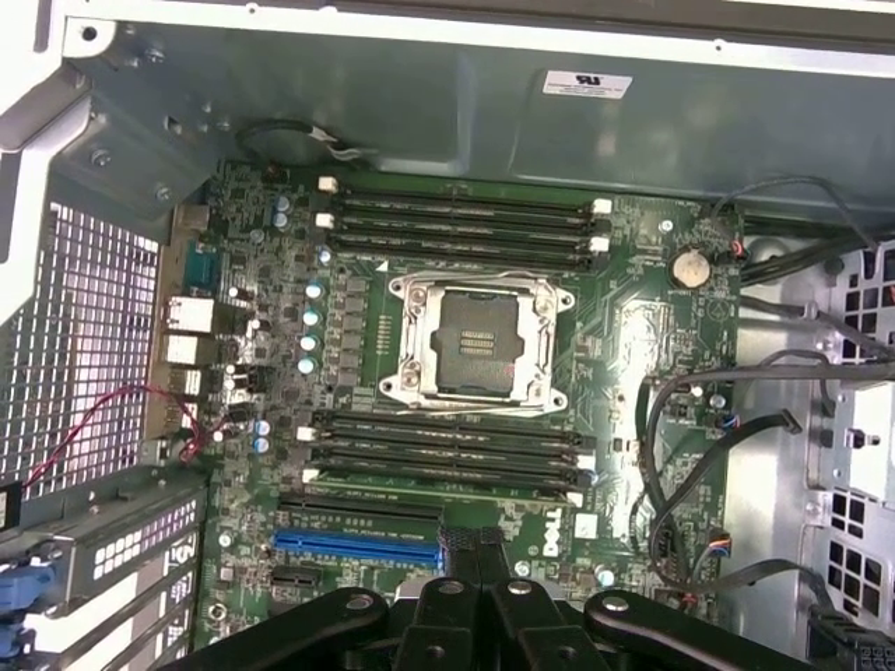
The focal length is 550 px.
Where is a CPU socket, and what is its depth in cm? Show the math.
Position in the image: (477, 332)
Edges: (402, 340), (554, 345)
Apparent size = √((554 − 402)² + (345 − 340)²) = 152 px
Real size ≈ 8.4 cm
Depth = focal length × real size / apparent size = 550 × 8.4 / 152 = 30.4 cm
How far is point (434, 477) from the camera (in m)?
0.303
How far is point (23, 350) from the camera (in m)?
0.192
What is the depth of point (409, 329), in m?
0.305
